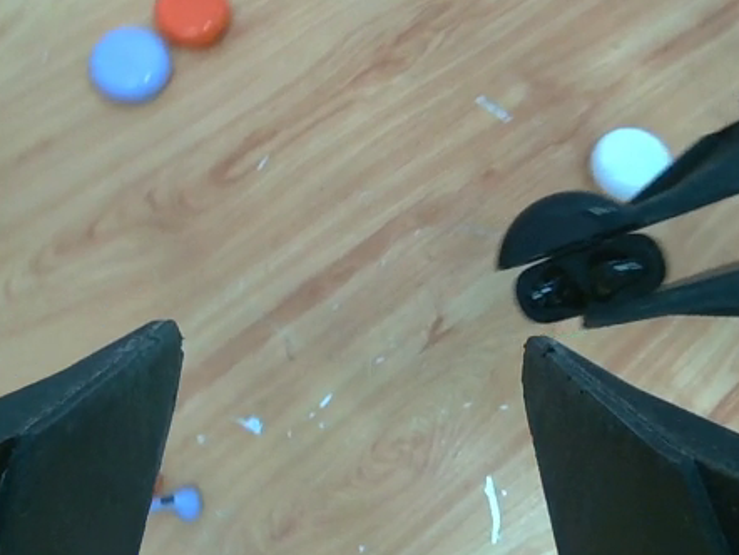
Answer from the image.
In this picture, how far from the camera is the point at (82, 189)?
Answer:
15.3 inches
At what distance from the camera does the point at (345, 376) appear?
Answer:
14.5 inches
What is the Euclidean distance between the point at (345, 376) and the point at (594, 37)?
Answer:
11.7 inches
